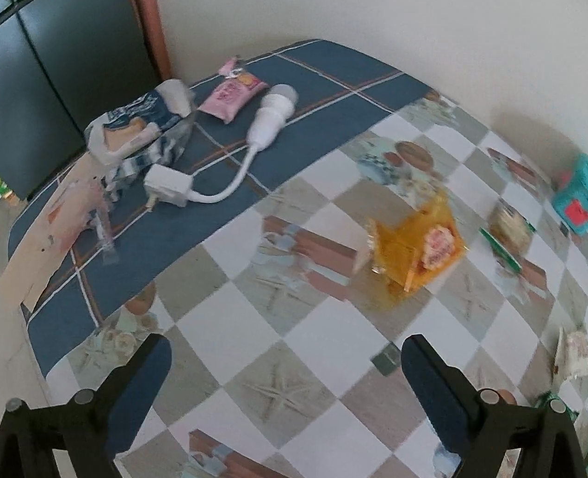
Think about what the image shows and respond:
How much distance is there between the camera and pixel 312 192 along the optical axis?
0.928ft

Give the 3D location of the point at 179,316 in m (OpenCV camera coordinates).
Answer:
(-0.097, 0.065, 0.219)

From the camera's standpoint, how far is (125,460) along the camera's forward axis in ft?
0.49

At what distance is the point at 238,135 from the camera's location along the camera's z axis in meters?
0.33

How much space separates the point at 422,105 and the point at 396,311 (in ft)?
1.07

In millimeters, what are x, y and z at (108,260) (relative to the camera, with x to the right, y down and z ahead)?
(-190, 19, 245)

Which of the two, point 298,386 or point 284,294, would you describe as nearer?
point 298,386

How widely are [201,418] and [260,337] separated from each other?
0.269ft

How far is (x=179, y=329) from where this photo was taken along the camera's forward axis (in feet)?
0.70

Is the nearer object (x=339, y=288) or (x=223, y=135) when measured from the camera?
(x=339, y=288)

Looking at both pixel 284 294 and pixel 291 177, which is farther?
pixel 291 177

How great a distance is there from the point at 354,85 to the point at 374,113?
0.263 ft

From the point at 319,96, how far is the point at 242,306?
0.31m

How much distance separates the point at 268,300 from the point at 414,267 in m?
0.12

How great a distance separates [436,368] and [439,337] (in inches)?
6.20

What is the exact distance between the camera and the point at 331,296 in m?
0.23

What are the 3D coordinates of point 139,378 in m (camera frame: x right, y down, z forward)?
(-0.049, 0.043, 0.072)

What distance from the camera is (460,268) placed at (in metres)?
0.24

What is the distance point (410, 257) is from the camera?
0.20 meters

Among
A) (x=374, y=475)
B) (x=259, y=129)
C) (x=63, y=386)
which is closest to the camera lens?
(x=374, y=475)

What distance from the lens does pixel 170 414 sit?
0.18 meters

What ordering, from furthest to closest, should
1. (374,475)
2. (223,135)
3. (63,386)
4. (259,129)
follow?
1. (223,135)
2. (259,129)
3. (63,386)
4. (374,475)

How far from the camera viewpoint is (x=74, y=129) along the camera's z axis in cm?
86.6
